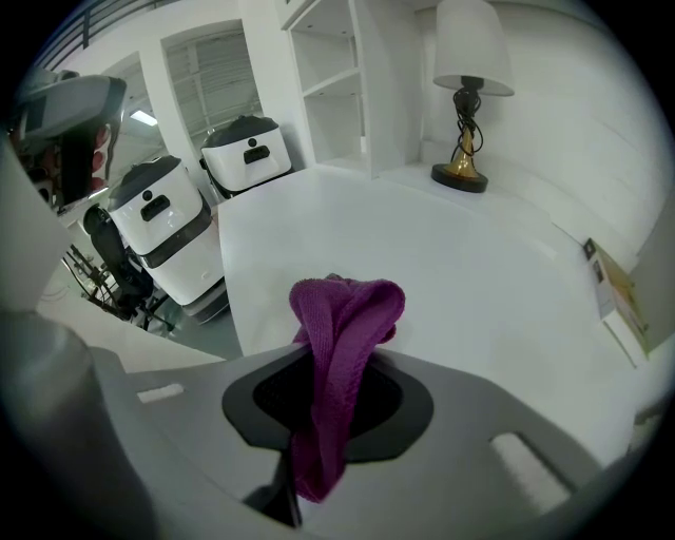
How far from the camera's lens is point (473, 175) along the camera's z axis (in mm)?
244

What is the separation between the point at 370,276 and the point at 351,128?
0.631 meters

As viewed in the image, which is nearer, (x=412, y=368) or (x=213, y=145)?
(x=412, y=368)

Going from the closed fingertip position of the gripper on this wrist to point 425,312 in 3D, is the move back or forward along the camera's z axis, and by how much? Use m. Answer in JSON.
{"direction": "forward", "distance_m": 0.023}

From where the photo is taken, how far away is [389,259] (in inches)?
7.04

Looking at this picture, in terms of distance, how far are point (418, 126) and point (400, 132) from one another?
0.092 m

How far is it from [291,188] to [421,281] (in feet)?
1.273

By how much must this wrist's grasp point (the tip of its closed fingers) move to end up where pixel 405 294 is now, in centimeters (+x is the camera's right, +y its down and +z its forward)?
(7.5, -2.4, 3.9)

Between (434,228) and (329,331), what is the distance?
21.0 cm

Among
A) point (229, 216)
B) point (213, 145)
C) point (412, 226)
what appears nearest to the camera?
point (412, 226)

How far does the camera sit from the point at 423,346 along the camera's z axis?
0.363 ft

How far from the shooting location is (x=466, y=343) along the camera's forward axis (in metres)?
0.104

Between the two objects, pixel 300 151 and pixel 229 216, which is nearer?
pixel 229 216

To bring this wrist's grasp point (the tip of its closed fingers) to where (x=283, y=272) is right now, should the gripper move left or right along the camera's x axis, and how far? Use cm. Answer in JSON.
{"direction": "left", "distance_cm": 5.6}

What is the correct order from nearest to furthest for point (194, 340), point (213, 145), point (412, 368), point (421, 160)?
point (412, 368)
point (421, 160)
point (213, 145)
point (194, 340)

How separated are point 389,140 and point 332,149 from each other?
0.885ft

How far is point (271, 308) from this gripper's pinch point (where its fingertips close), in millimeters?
76

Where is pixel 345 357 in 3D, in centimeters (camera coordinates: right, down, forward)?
(0.5, 4.7, 7.4)

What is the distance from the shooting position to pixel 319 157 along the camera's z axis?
0.507 meters

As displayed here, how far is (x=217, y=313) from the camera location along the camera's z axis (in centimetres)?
100.5

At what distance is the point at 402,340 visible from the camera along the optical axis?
11.8cm

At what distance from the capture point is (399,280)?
6.24 inches

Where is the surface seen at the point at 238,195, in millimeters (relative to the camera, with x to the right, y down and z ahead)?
(-311, -223, 444)

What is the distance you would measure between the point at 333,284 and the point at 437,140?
0.540 m

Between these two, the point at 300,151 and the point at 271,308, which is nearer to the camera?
the point at 271,308

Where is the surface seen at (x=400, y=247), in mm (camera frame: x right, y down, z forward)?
(81, -22, 190)

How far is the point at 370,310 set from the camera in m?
0.092
